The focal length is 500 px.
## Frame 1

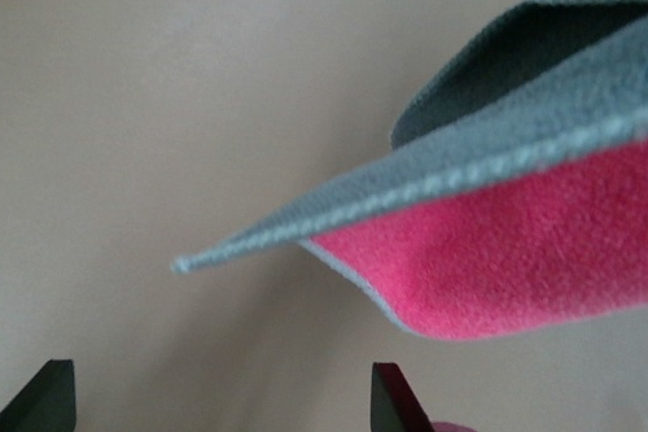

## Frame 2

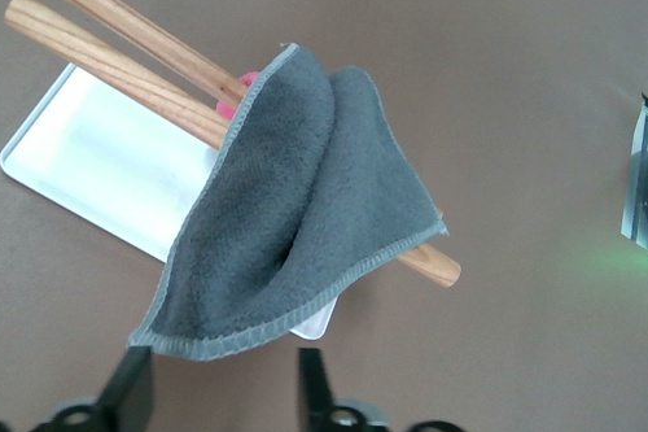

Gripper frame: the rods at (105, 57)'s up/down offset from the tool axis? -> 11.0 cm up.
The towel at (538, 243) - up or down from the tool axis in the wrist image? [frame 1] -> Up.
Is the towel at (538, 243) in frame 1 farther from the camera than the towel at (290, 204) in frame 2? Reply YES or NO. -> NO.
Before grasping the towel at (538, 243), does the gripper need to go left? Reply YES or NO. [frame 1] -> NO.
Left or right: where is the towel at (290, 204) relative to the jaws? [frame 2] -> Right.
